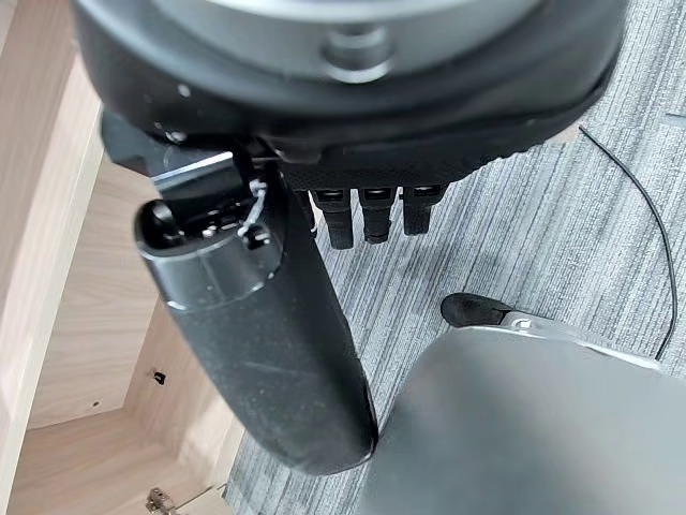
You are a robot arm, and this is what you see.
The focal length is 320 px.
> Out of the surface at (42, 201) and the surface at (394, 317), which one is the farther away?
The surface at (394, 317)
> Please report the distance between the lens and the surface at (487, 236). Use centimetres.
57.9 cm
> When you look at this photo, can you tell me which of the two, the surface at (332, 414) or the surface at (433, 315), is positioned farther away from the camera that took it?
The surface at (433, 315)
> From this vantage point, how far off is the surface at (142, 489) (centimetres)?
62.3 cm
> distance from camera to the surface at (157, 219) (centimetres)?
6.6 cm
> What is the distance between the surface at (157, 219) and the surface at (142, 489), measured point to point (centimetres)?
79.1 cm
